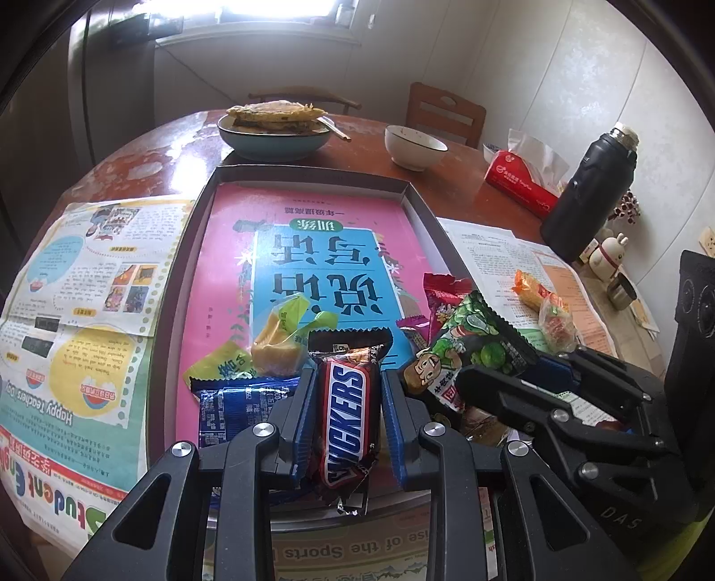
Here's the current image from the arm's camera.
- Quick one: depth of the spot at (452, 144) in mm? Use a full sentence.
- The camera's distance to the spot at (452, 144) comes out to 674 mm.
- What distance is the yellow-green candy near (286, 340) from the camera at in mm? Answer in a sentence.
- Seen from the camera, the yellow-green candy near (286, 340) lies at a depth of 145 mm.
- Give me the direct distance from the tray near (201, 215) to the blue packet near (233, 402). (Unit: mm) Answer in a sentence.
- Taking depth into account, the tray near (201, 215) and the blue packet near (233, 402) are 177 mm apart.
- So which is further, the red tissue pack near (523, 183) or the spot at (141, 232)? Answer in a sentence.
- Of the red tissue pack near (523, 183) and the spot at (141, 232), the one farther from the camera is the red tissue pack near (523, 183).
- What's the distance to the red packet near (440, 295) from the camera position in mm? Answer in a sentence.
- Relative to the camera, the red packet near (440, 295) sits at a depth of 157 mm.
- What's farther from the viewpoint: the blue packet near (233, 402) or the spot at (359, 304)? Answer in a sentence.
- From the camera's viewpoint, the farther of the blue packet near (233, 402) and the spot at (359, 304) is the spot at (359, 304).
